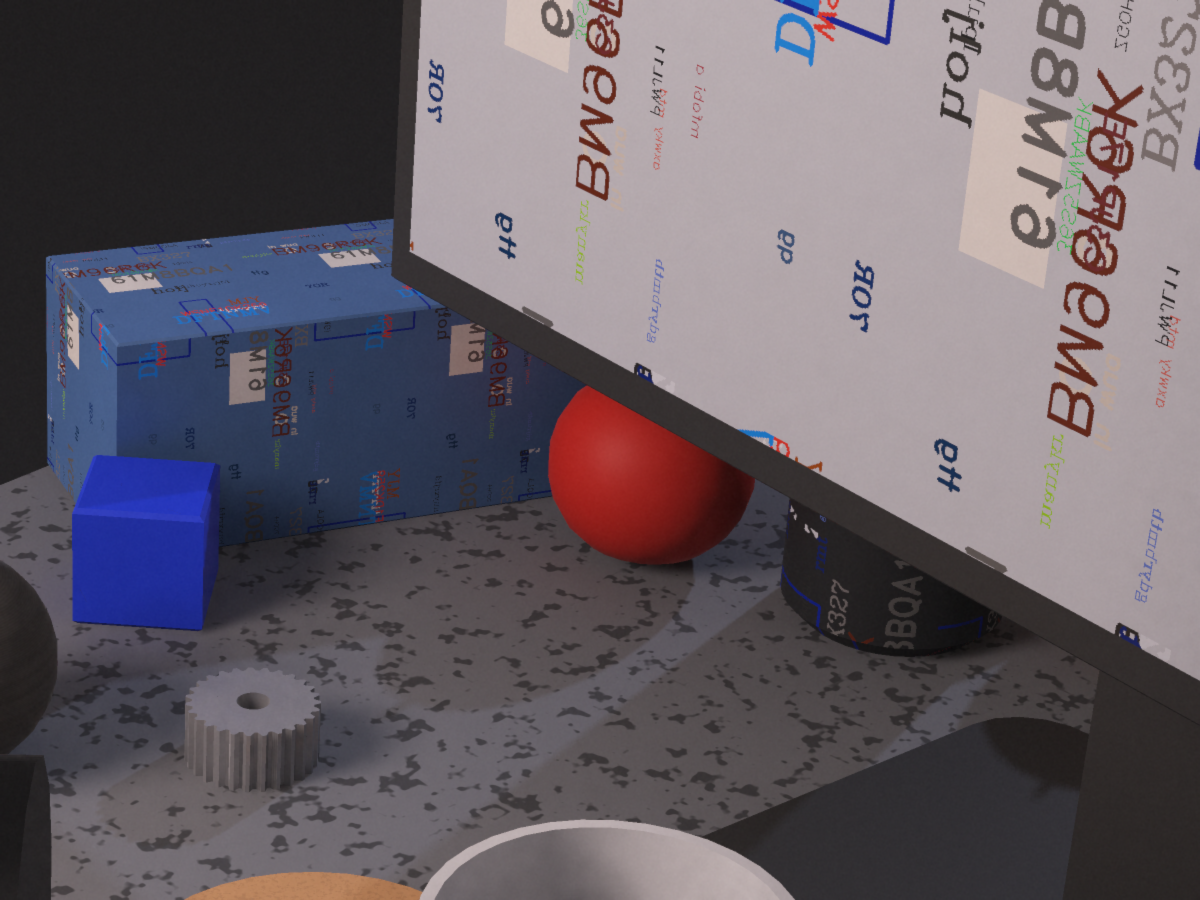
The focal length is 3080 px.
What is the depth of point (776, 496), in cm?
100.5
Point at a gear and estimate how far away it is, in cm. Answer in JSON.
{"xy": [252, 729], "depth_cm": 81.7}
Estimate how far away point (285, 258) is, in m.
0.968
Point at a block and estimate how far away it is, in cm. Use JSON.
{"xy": [145, 543], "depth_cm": 88.4}
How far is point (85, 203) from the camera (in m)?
3.327
